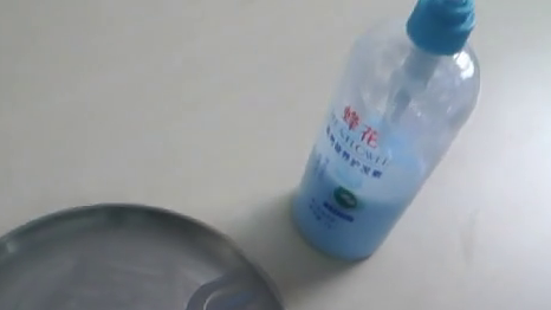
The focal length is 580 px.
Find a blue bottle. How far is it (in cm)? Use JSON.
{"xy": [406, 97], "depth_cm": 34.8}
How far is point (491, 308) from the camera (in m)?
0.485
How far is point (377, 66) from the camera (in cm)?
34.9
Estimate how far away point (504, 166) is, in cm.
56.9
